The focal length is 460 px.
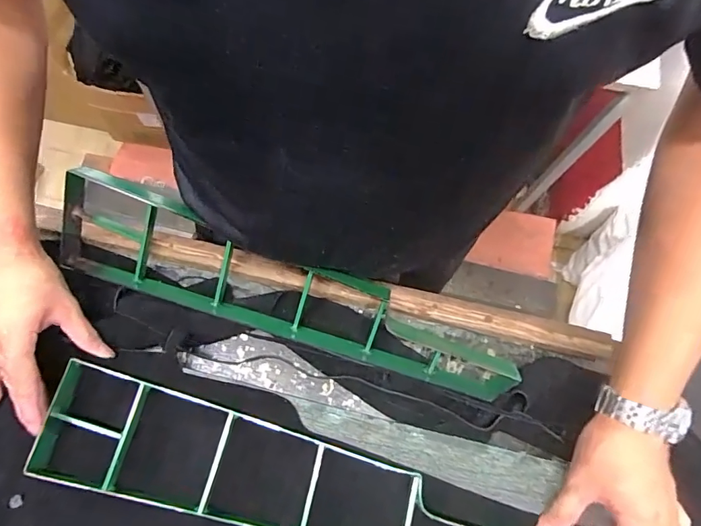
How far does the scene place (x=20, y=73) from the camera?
0.377m

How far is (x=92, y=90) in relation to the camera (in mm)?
1349

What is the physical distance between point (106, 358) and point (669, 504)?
500mm

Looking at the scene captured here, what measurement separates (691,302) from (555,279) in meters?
1.371

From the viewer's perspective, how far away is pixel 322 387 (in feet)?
1.554

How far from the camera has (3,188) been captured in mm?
378

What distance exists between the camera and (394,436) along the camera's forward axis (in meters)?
0.440

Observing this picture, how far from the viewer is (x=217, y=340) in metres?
0.484

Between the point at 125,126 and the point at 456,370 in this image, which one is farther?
the point at 125,126

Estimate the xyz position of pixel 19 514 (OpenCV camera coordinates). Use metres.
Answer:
(-0.313, 0.239, 0.392)

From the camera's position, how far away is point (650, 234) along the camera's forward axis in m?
0.388

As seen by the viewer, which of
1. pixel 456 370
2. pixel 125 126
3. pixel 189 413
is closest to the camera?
pixel 189 413

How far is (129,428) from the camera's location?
1.299ft

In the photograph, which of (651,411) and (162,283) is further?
(162,283)

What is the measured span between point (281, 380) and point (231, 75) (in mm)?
309

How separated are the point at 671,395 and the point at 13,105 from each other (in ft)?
1.958

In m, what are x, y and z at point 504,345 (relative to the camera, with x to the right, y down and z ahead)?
(0.162, 0.089, 0.502)

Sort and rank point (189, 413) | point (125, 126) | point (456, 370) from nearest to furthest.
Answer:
point (189, 413) < point (456, 370) < point (125, 126)

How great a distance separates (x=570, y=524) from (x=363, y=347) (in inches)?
9.16

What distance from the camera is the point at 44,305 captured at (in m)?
0.388

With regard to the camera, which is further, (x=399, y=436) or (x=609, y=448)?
(x=399, y=436)

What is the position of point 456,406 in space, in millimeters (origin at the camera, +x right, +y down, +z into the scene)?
(104, 144, 461)

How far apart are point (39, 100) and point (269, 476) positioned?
405 mm
